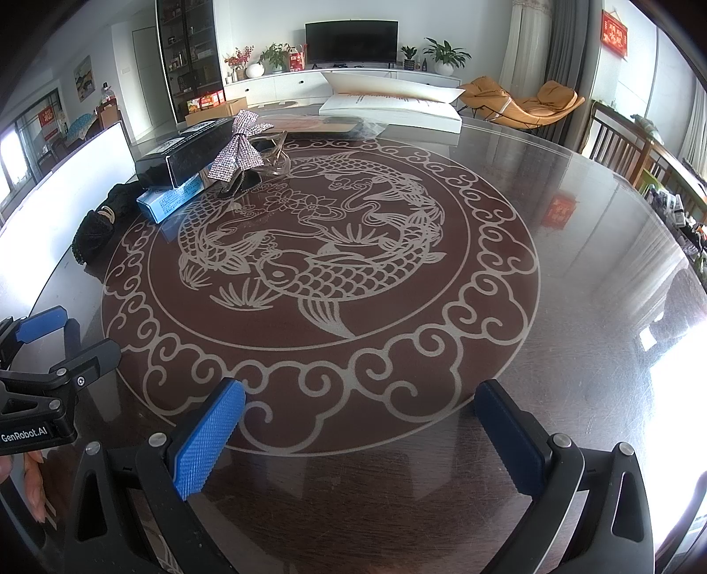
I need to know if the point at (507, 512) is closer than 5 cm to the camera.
No.
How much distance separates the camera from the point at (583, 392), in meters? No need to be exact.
Estimated at 0.11 m.
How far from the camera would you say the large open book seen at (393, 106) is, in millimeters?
Close to 310 mm.
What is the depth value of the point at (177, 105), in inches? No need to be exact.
The depth is 79 in.
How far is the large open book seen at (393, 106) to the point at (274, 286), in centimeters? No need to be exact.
Around 33 cm.
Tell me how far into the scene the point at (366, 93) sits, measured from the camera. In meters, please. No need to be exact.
About 0.35 m.
